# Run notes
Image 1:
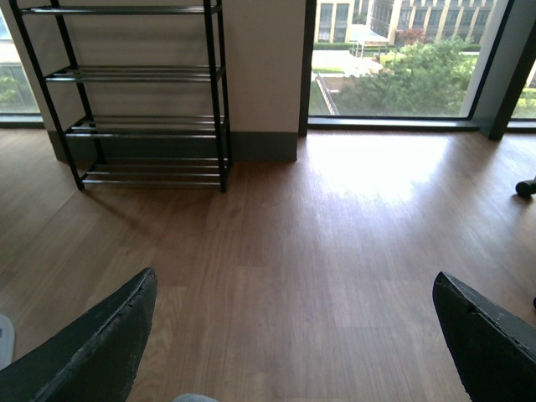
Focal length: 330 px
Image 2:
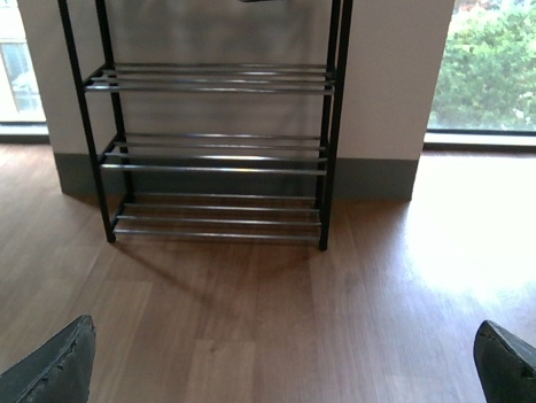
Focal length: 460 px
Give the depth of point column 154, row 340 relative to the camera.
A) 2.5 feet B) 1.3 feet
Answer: A)
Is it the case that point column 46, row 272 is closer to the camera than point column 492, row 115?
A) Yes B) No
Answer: A)
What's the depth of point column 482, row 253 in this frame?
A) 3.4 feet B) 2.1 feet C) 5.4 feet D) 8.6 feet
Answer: A)
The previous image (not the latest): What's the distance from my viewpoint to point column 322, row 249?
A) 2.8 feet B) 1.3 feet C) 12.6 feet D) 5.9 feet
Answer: A)
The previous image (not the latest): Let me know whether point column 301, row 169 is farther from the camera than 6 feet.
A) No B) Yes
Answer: A)
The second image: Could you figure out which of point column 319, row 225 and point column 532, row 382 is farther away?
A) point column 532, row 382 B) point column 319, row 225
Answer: B)
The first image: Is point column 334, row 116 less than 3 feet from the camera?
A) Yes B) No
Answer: B)
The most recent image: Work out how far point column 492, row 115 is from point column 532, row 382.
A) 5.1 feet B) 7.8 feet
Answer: A)
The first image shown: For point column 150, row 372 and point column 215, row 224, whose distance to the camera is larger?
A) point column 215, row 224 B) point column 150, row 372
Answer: A)
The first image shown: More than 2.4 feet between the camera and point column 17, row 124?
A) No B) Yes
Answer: B)
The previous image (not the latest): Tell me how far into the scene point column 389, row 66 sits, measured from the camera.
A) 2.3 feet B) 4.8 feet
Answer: B)
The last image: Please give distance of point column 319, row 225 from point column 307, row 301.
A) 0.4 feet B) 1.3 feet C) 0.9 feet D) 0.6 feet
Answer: C)
